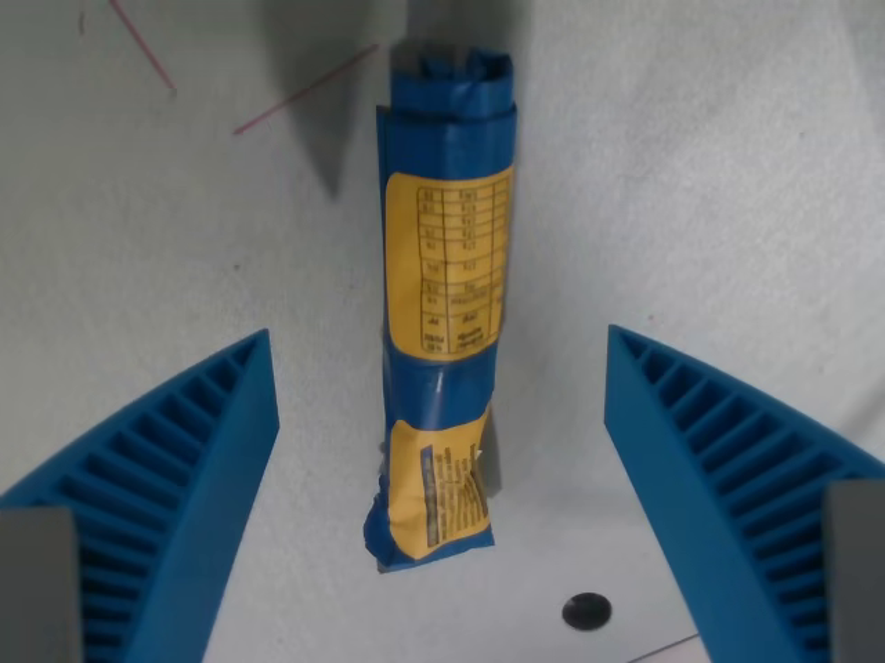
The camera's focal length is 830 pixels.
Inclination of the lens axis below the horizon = 64°
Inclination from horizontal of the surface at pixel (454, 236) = 1°
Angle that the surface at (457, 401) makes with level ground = 21°
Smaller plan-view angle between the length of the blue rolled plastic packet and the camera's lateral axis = 89°
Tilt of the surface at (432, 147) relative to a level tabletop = 29°
